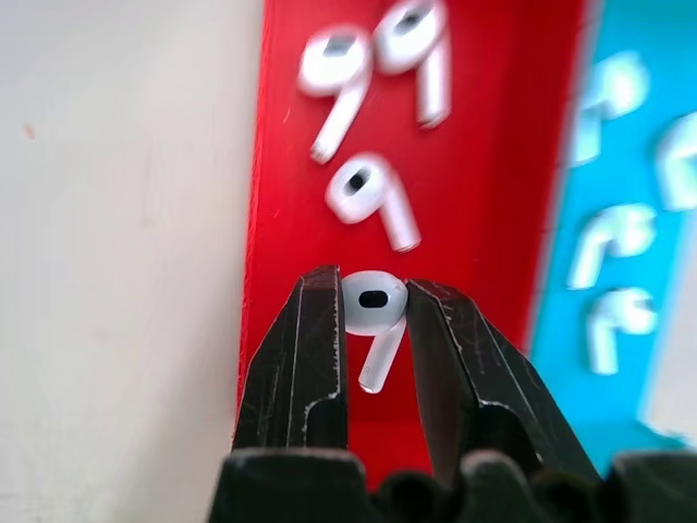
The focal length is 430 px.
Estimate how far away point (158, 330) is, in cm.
12.7
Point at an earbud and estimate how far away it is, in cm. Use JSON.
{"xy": [338, 59], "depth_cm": 10.9}
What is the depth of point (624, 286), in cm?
15.0
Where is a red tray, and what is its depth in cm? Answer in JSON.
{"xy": [477, 173], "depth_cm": 13.3}
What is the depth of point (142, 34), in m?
0.113
